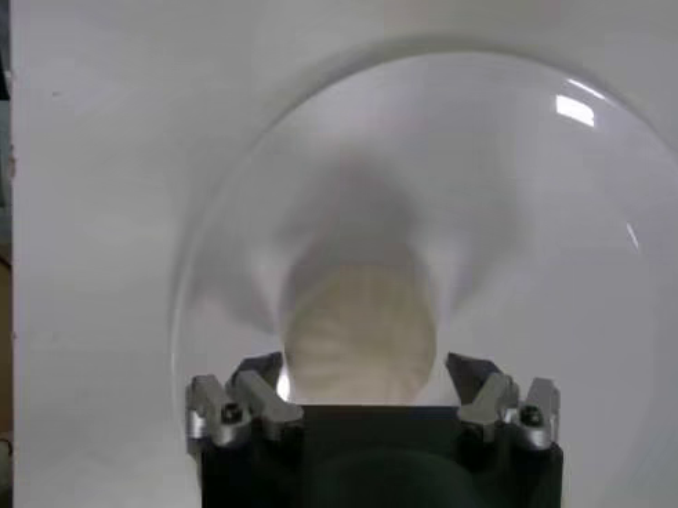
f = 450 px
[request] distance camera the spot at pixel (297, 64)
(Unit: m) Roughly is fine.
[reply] 0.26
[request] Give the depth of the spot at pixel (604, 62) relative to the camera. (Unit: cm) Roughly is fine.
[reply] 27
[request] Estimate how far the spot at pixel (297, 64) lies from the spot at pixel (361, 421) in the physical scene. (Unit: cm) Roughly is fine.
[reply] 20
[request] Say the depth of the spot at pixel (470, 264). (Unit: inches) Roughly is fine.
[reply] 10
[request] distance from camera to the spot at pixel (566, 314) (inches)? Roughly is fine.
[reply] 10
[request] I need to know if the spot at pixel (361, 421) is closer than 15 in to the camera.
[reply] yes
